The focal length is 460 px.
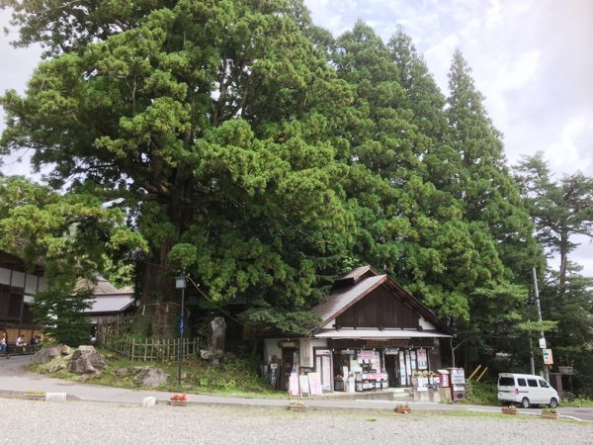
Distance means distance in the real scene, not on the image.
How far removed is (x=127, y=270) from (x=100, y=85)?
38.7ft

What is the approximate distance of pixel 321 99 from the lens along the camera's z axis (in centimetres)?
2030

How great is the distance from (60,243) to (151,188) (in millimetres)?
5280

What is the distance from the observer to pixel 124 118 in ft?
48.7

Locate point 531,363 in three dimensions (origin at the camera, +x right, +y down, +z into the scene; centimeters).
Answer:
(1252, 751, 2467)

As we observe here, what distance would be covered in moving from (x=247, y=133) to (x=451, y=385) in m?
14.4

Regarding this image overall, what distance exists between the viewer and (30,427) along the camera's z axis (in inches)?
314

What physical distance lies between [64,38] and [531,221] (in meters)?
25.2

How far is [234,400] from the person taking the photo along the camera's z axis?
12719mm

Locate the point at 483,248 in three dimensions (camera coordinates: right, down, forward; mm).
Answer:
(9768, 1366, 24125)

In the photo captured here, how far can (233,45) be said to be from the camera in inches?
734

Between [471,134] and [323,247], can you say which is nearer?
[323,247]

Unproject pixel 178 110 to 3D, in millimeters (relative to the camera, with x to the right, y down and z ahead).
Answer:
(-3968, -3768, 15539)

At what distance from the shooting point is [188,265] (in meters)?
16.6

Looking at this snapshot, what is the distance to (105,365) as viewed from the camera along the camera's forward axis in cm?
1532

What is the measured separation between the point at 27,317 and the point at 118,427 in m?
20.7

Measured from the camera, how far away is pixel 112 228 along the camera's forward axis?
49.3 feet

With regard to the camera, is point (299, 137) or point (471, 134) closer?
point (299, 137)

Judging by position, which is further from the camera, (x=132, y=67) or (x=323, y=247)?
(x=323, y=247)

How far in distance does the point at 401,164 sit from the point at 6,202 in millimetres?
19028

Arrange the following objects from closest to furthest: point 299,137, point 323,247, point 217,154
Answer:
point 217,154, point 299,137, point 323,247

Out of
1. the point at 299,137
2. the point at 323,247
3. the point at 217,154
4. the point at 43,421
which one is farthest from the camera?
the point at 323,247

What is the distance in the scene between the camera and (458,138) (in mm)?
28297
